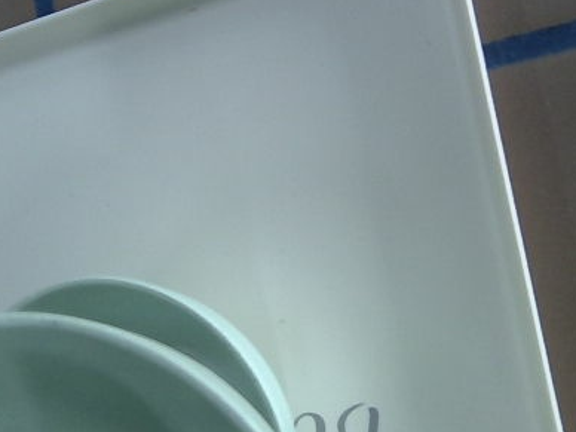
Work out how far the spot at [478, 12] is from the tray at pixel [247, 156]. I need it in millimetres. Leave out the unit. 103
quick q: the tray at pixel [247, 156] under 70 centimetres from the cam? yes
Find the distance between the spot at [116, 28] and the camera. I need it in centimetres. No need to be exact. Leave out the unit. 30
